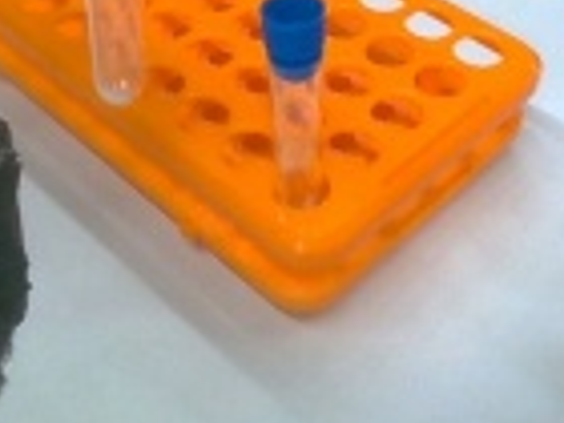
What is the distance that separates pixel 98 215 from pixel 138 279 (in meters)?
0.034

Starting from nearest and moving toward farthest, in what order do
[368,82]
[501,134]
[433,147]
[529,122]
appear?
[433,147], [368,82], [501,134], [529,122]

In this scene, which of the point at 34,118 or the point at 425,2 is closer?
the point at 425,2

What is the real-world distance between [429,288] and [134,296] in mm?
98

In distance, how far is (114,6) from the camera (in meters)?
0.201

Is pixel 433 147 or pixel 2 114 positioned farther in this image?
pixel 2 114

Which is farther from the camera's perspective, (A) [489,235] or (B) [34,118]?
(B) [34,118]

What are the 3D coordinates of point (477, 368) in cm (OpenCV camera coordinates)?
(6.2, 4.9, 27.8)

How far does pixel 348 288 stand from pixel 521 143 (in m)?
0.099

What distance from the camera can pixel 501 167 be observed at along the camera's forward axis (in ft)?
1.090

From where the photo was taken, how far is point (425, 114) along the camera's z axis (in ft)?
0.926

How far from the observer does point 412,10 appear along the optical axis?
31.9cm

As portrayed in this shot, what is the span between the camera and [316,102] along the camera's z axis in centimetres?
23.2

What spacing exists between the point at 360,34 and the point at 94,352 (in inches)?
5.58

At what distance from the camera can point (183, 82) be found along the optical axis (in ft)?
0.971

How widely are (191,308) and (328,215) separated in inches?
2.59

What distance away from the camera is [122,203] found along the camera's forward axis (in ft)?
1.069

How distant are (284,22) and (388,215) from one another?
0.079 meters

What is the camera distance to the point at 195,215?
0.963 ft

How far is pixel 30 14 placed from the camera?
322 mm

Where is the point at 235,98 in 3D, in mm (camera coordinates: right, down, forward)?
(-15, -38, 289)

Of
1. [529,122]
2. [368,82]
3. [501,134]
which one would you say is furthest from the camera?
[529,122]

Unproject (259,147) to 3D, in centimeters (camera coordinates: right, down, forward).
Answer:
(-0.7, -2.1, 28.1)
